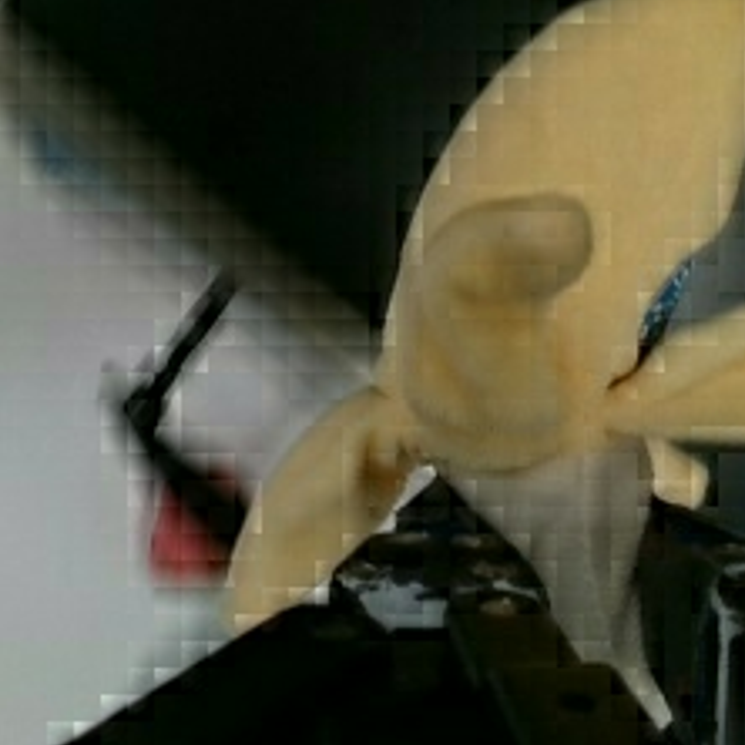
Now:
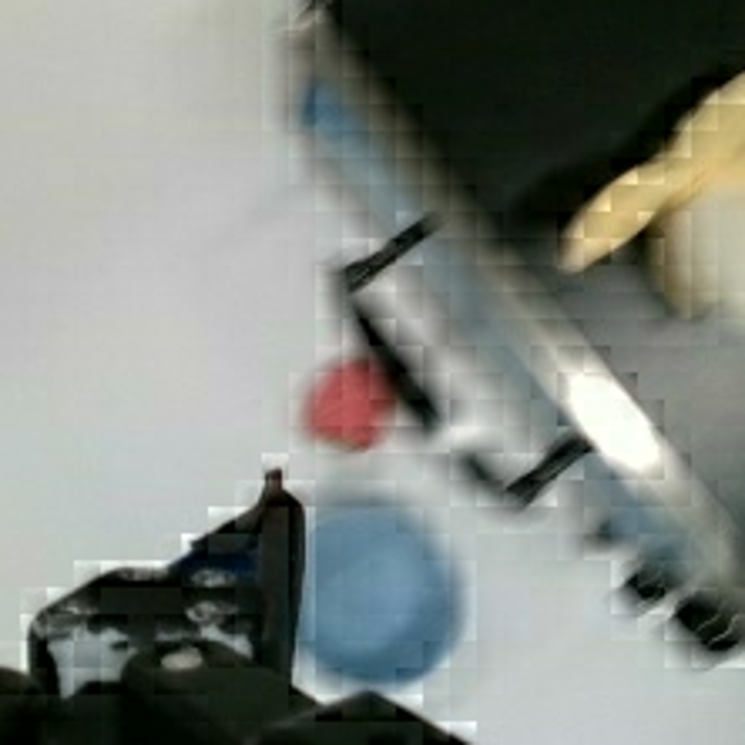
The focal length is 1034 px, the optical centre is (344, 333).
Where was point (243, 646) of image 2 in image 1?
on the gripper
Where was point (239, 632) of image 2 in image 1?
on the gripper
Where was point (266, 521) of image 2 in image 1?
on the gripper
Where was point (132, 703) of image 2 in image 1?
on the gripper
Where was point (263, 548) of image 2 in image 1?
on the gripper
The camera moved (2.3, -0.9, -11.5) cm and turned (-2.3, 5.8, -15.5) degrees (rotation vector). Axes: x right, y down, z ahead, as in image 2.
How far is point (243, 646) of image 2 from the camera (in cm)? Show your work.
In image 1: it moves with the camera, so can't triangulate
Depth by eye ≈ 11.2 cm
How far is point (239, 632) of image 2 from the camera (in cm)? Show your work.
In image 1: it moves with the camera, so can't triangulate
Depth by eye ≈ 11.2 cm
